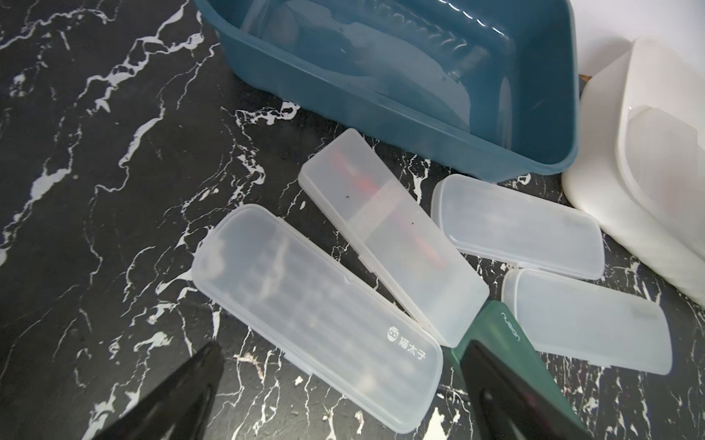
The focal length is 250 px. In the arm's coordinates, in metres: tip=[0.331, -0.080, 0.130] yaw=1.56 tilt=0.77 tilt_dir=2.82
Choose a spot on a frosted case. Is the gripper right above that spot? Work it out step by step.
Frosted case: pixel (317, 312)
Going straight down, the gripper lands at: (306, 317)
Gap right in the image ≈ 0.009 m
Gap up in the image ≈ 0.003 m
Image right, in the arm's axes = (cos(yaw), sin(yaw)) = (cos(1.56), sin(1.56)) = (0.011, 1.000)
Image up, in the arm's axes = (-sin(yaw), cos(yaw)) = (-1.000, 0.011)
Move = gap right * image right + gap up * image up = 0.009 * (0.011, 1.000) + 0.003 * (-1.000, 0.011) = (-0.003, 0.009) m
Target = tip + move = (0.331, -0.080) + (-0.003, 0.009) = (0.328, -0.071) m
Length of the move = sqrt((-0.003)^2 + 0.009^2) = 0.009 m
Lined up (within 0.02 m)? 0.009 < 0.02, so yes
